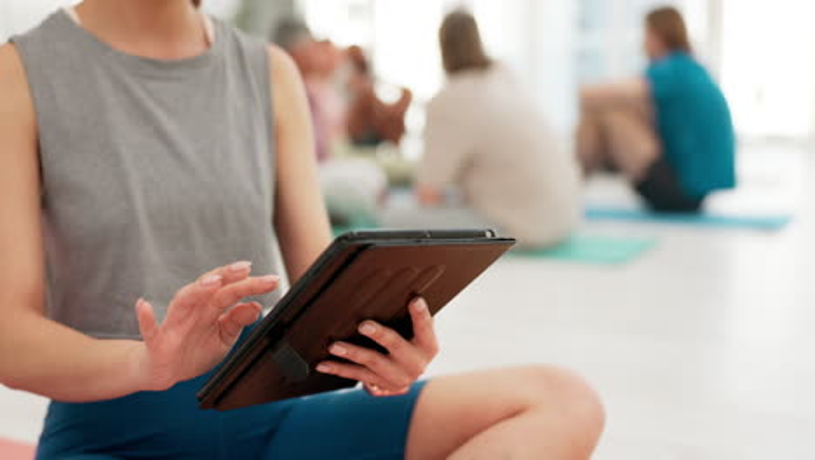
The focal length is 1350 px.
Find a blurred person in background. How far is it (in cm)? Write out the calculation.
Pixel: (490, 152)
Edge pixels: (444, 18), (525, 244)
Size in the image = sqrt((525 - 444)**2 + (244 - 18)**2) = 240 px
Real size ~ 80.0 cm
Depth = focal length * real size / size in the image = 1350 * 80.0 / 240 = 450.0 cm
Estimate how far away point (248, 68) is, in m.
2.261
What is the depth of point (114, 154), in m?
2.137
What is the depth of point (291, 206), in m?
2.282
